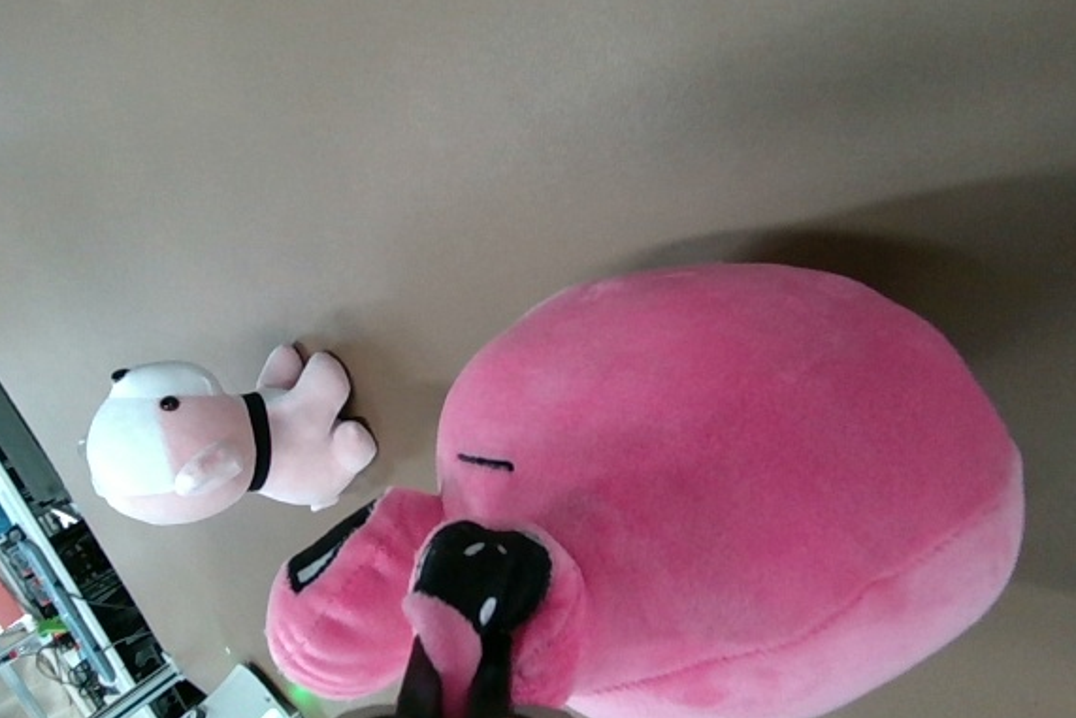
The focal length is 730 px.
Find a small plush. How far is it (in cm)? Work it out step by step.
Location: (215, 445)
Edge pixels: (87, 457), (359, 418)
Apparent span = √((359 − 87)² + (457 − 418)²) = 275 px
Actual span ≈ 18.3 cm
Depth = focal length × actual span / apparent span = 730 × 18.3 / 275 = 48.6 cm
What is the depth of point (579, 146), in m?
0.32
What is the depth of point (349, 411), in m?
0.57
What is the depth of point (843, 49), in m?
0.24
